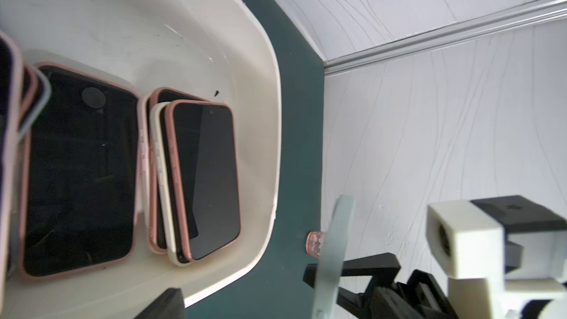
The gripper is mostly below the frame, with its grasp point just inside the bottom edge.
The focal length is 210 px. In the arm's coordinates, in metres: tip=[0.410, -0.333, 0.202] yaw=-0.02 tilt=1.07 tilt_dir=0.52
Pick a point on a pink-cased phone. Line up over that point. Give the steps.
Pink-cased phone: pixel (26, 276)
Going straight down, the gripper lands at: (113, 241)
Gap right in the image ≈ -0.051 m
Gap up in the image ≈ -0.011 m
Image right, in the arm's axes = (cos(yaw), sin(yaw)) = (cos(-0.02), sin(-0.02)) = (1.000, -0.020)
Image up, in the arm's axes = (-sin(yaw), cos(yaw)) = (0.020, 1.000)
Move = gap right × image right + gap up × image up = -0.051 × (1.000, -0.020) + (-0.011) × (0.020, 1.000) = (-0.051, -0.010) m
Goal = tip + move = (0.410, -0.333) + (-0.051, -0.010) = (0.359, -0.343) m
Distance to move = √((-0.051)² + (-0.010)²) = 0.052 m
Lined up already (within 0.02 m)? 0.052 ≥ 0.02, so no
